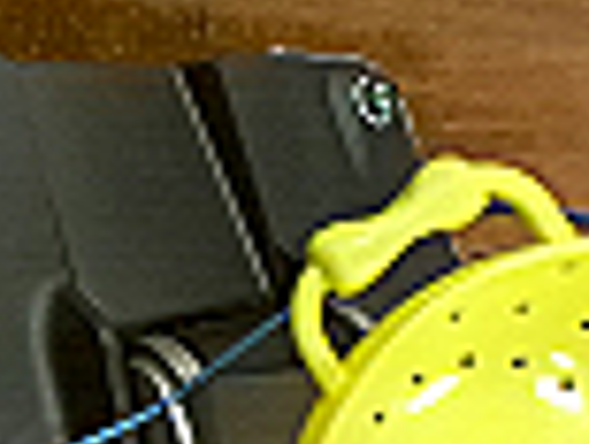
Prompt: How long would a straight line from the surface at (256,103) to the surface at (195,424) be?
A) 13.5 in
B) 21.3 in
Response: A) 13.5 in

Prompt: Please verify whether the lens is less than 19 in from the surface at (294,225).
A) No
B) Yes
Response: A) No

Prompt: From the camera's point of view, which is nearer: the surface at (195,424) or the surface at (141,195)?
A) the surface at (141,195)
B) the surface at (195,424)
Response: B) the surface at (195,424)

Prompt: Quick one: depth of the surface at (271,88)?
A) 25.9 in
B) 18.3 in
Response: A) 25.9 in

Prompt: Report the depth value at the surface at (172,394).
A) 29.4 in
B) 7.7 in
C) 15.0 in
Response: C) 15.0 in

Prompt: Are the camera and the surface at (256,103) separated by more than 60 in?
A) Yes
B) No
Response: B) No

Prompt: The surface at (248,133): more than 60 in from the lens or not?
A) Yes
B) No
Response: B) No

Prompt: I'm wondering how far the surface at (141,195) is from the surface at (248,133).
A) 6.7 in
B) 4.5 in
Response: B) 4.5 in

